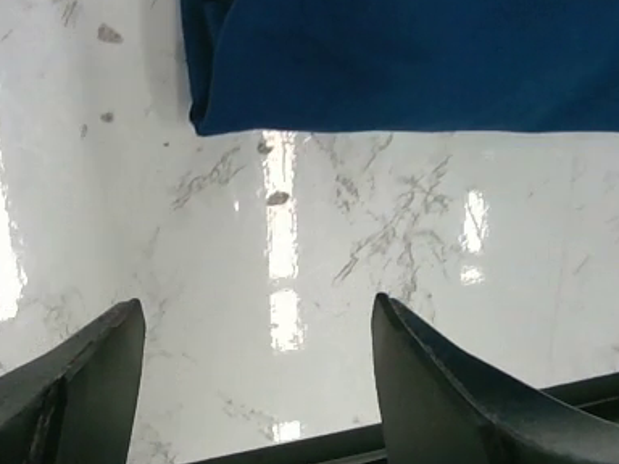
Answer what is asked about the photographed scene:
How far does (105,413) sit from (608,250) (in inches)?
13.44

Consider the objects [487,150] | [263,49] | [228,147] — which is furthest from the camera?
[487,150]

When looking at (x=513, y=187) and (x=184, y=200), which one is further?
(x=513, y=187)

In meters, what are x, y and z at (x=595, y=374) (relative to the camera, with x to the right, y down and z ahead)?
(0.179, 0.090, 0.408)

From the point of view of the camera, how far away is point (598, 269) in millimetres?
381

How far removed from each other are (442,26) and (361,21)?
3.5 centimetres

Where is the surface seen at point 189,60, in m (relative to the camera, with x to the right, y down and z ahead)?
(-0.050, -0.071, 0.259)

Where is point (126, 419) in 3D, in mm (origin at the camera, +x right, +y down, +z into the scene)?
(-37, 38, 126)

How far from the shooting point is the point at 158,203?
28.1 cm

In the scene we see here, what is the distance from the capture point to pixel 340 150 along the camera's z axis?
303mm

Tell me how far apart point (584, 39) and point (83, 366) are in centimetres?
28.0

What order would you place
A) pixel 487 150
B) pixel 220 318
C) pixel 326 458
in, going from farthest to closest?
pixel 326 458 > pixel 487 150 > pixel 220 318

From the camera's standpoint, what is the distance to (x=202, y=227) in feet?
0.955

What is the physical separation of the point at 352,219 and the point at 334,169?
2.8cm

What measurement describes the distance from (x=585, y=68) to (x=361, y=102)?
116 mm

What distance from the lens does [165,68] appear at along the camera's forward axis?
26.4 centimetres

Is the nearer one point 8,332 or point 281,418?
point 8,332

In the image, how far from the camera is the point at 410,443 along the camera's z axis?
11.3 cm

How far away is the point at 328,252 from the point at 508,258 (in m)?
0.108

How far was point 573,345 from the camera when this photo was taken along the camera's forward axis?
1.291 ft

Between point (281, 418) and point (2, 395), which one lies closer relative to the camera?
point (2, 395)

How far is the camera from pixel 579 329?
0.391m

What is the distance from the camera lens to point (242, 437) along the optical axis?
13.13 inches
